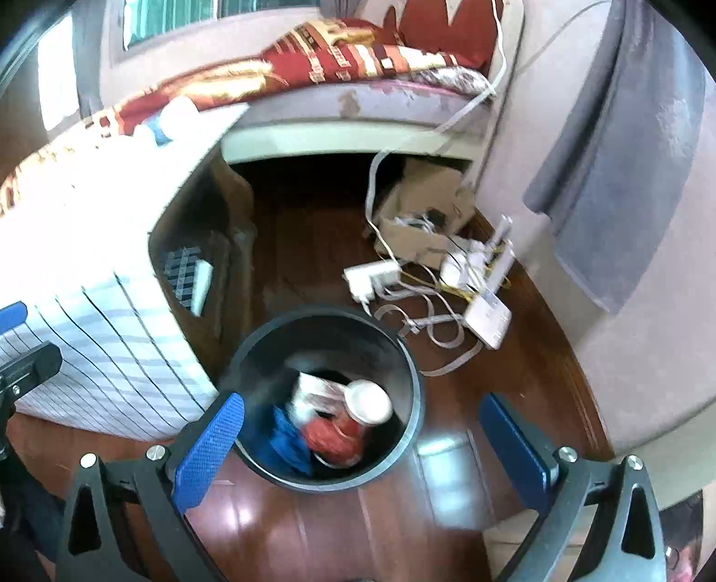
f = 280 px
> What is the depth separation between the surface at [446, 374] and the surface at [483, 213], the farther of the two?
~0.311 metres
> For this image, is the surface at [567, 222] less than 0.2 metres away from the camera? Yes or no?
no
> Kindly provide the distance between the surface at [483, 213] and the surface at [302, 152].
~0.628 metres
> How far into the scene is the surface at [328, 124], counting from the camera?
~0.648 metres
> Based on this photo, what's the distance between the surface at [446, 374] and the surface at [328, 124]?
~0.684 metres
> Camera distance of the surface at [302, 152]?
~0.699 metres
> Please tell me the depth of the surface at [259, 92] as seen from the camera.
~0.517 metres
